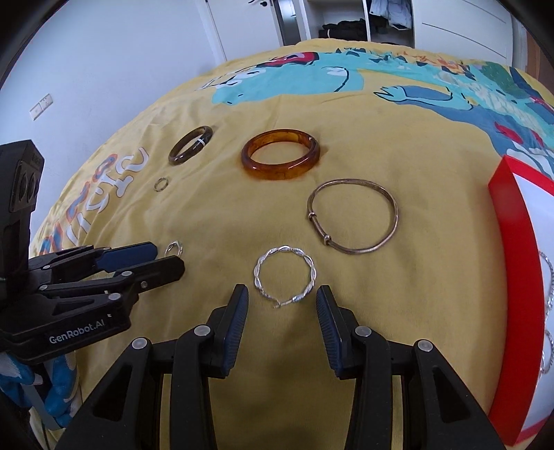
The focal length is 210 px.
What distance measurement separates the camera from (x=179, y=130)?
301 mm

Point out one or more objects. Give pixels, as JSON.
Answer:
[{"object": "amber bangle", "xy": [280, 159]}, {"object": "silver chain", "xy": [547, 312]}, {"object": "open closet", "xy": [346, 24]}, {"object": "thin metal bangle", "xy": [354, 217]}, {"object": "red box", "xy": [512, 277]}, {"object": "small plain ring", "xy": [161, 184]}]

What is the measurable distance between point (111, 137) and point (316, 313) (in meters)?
0.878

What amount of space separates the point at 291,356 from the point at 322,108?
259 mm

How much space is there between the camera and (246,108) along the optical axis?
26.9 centimetres

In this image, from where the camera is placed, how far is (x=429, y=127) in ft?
0.574

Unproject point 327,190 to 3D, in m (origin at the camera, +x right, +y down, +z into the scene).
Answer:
(0.036, -0.036, 0.164)

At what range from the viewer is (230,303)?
100 millimetres

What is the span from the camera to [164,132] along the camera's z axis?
1.021 feet

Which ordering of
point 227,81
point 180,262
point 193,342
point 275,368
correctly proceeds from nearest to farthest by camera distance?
point 193,342
point 275,368
point 180,262
point 227,81

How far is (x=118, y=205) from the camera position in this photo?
0.221 m

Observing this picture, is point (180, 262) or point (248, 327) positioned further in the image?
point (180, 262)

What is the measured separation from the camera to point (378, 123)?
0.196m

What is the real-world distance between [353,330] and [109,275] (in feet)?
0.675

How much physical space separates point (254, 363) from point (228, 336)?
3.9 cm

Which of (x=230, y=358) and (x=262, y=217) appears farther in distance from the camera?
(x=262, y=217)

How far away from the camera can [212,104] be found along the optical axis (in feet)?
1.087

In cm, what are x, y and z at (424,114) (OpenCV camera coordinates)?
(17.8, -15.2, 19.1)
